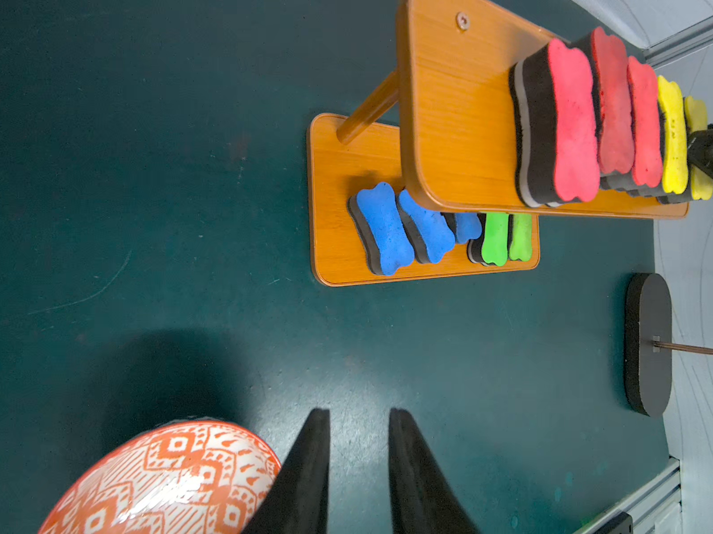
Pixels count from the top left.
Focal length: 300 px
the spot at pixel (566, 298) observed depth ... 40.6 centimeters
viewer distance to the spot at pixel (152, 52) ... 19.7 centimeters
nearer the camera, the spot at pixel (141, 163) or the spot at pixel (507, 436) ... the spot at pixel (141, 163)
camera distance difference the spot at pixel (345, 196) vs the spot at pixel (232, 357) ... 3.5 centimeters
